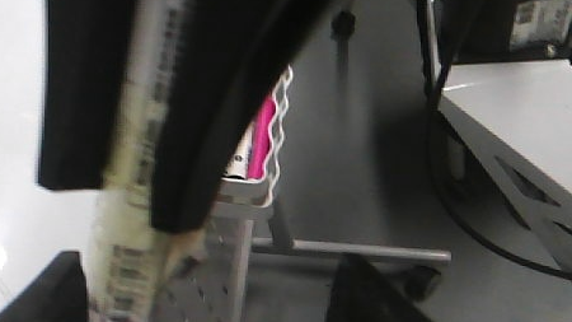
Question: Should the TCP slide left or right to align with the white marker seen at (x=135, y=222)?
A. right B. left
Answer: B

